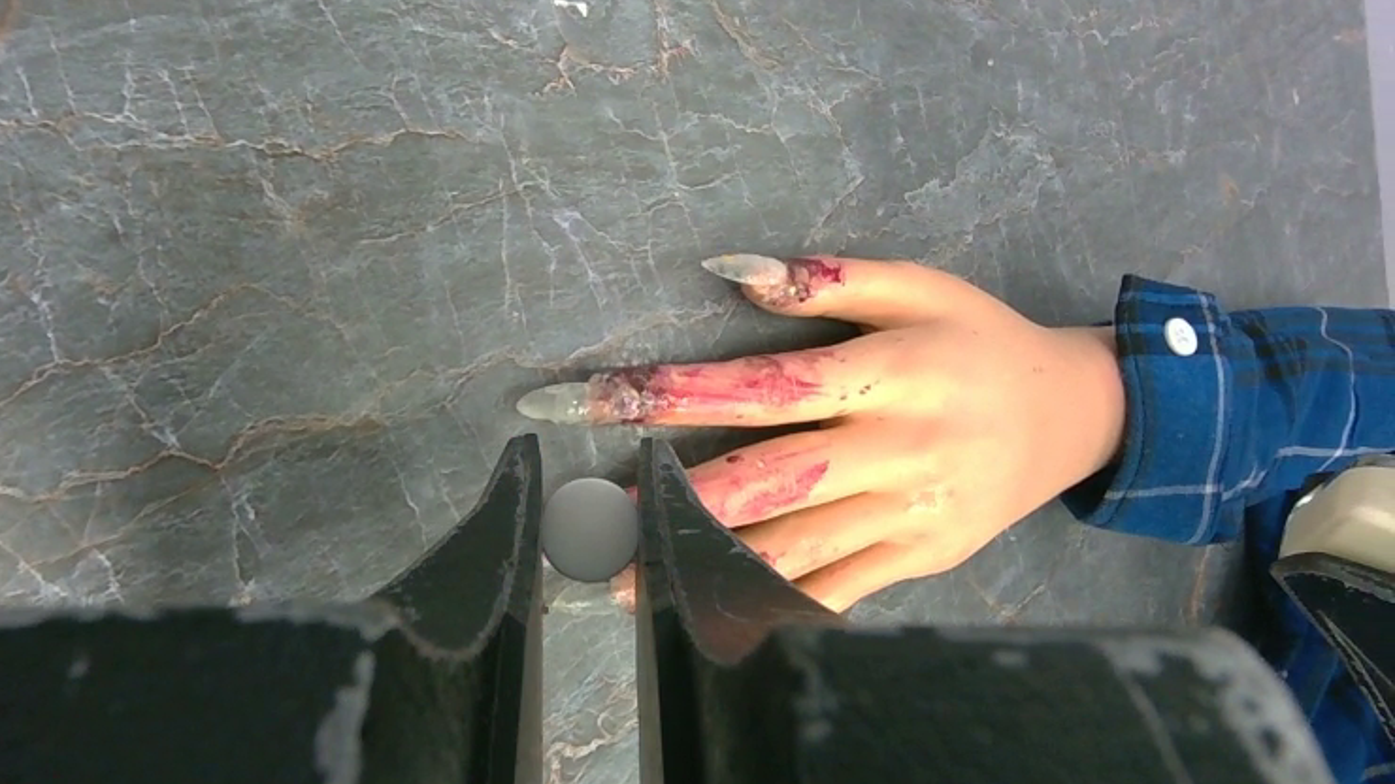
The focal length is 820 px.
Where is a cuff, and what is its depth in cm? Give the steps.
Pixel: (1152, 496)
Endpoints: (1132, 532), (1200, 292)
Size in pixels = √((1200 - 1132)² + (532 - 292)²) = 249 px
True size ≈ 8.3 cm
Depth = focal length · true size / size in pixels = 820 · 8.3 / 249 = 27.3 cm
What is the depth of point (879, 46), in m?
0.260
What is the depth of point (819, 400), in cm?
19.6
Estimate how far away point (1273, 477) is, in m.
0.351
